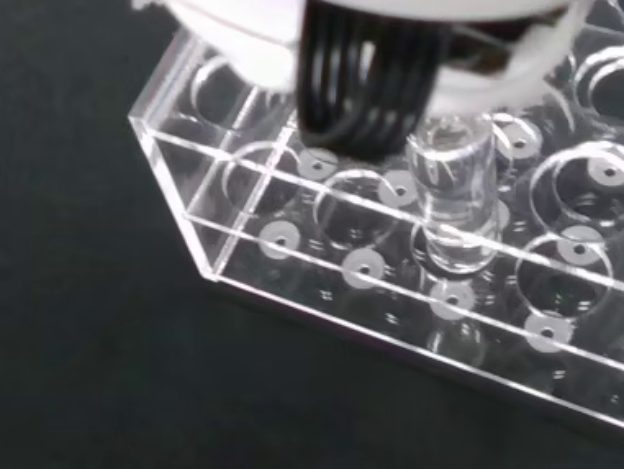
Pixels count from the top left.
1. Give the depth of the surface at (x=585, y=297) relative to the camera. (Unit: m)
About 0.248 m
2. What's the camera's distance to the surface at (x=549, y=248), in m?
About 0.252 m
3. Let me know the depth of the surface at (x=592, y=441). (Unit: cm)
About 23.5 cm
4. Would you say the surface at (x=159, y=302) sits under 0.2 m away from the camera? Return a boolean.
False
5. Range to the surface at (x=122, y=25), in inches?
About 12.1 in
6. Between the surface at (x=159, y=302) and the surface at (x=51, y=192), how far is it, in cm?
About 4.9 cm
